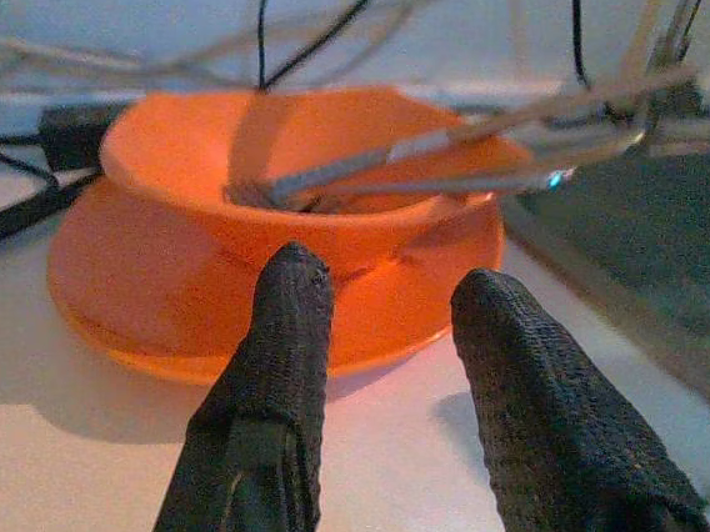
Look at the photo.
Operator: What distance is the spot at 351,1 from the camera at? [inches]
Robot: 15.2 in
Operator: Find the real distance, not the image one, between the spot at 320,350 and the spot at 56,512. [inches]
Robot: 4.5 in
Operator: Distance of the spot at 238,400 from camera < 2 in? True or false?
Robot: false
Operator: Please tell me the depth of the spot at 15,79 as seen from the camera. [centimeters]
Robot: 35.3 cm
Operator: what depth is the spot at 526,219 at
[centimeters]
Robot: 32.3 cm
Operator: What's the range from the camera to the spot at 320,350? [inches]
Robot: 3.2 in
